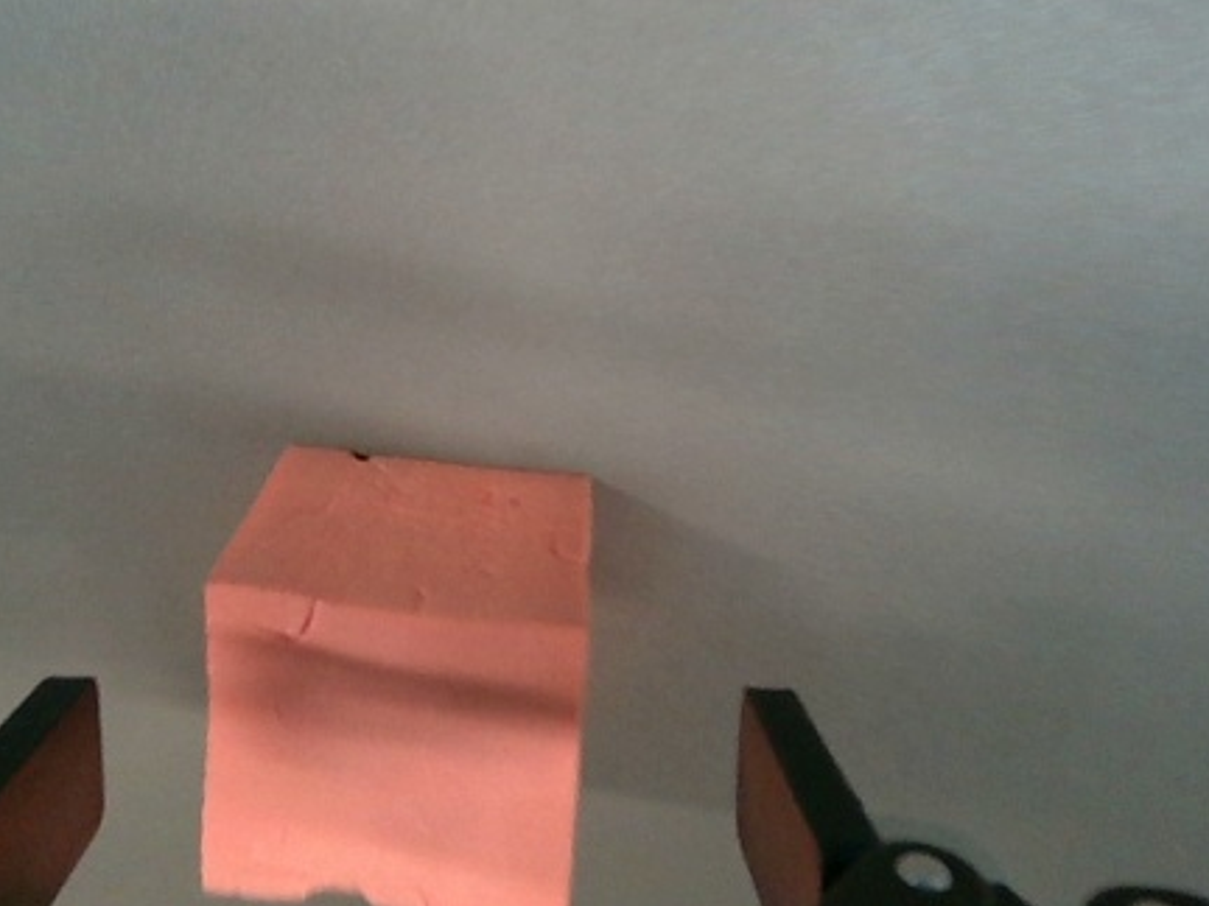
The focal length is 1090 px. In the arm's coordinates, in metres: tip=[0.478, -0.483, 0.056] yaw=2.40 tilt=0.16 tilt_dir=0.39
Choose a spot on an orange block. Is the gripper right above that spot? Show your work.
Orange block: at (401, 689)
Where the gripper would land: (426, 730)
Gap right in the picture ≈ -0.003 m
Gap up in the picture ≈ 0.007 m
Picture right, in the arm's axes = (cos(yaw), sin(yaw)) = (cos(2.40), sin(2.40)) = (-0.737, 0.675)
Picture up, in the arm's axes = (-sin(yaw), cos(yaw)) = (-0.675, -0.737)
Move = gap right * picture right + gap up * picture up = -0.003 * (-0.737, 0.675) + 0.007 * (-0.675, -0.737) = (-0.003, -0.007) m
Goal = tip + move = (0.478, -0.483) + (-0.003, -0.007) = (0.475, -0.490) m
Length of the move = sqrt((-0.003)^2 + (-0.007)^2) = 0.008 m
Lined up (within 0.02 m)? 0.008 < 0.02, so yes
